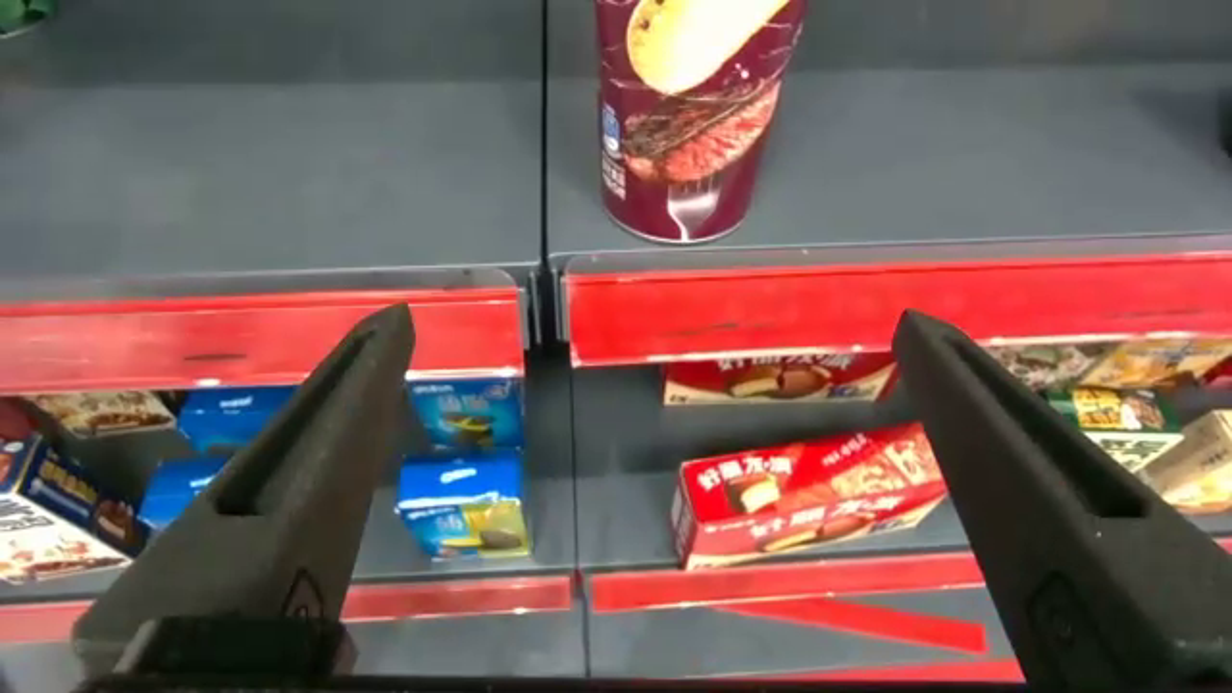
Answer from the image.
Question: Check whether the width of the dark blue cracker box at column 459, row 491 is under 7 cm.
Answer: no

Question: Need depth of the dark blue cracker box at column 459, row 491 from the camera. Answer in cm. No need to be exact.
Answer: Depth: 47 cm.

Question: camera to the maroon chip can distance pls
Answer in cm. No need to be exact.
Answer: Roughly 19 cm.

